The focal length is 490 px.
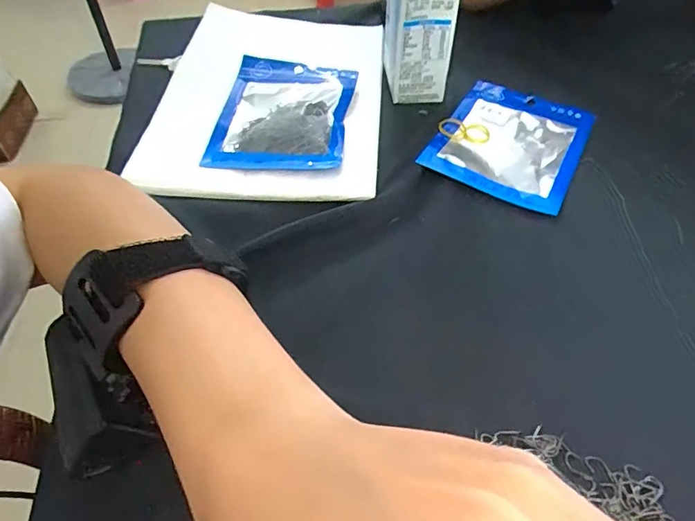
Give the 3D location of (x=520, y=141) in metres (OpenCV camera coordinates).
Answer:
(0.127, -0.087, 0.356)

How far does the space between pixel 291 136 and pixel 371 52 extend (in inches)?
11.30

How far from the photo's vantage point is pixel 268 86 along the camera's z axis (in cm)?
39.0

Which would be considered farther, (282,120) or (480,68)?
(480,68)

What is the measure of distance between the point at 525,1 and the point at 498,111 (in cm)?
12.8

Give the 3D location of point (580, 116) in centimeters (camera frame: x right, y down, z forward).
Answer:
(18.2, -11.2, 38.1)

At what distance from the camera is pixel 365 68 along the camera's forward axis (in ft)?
2.035

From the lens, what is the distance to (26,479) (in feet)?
1.290

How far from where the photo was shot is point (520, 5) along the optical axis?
1.409 ft

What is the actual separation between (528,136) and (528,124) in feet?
0.051

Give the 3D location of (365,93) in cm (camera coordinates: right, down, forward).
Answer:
(2.5, -23.9, 69.6)

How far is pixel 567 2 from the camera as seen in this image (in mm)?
438

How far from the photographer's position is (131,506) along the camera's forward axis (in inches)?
16.60

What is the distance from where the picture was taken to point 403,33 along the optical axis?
1.154 ft

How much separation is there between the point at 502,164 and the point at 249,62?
0.734 ft

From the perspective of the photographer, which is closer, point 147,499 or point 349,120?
point 349,120

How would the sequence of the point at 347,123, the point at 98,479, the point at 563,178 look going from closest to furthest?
1. the point at 563,178
2. the point at 347,123
3. the point at 98,479

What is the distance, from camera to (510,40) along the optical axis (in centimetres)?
44.3

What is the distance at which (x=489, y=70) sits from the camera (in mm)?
448

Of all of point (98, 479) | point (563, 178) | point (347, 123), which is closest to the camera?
point (563, 178)

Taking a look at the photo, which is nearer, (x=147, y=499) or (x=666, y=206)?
(x=666, y=206)
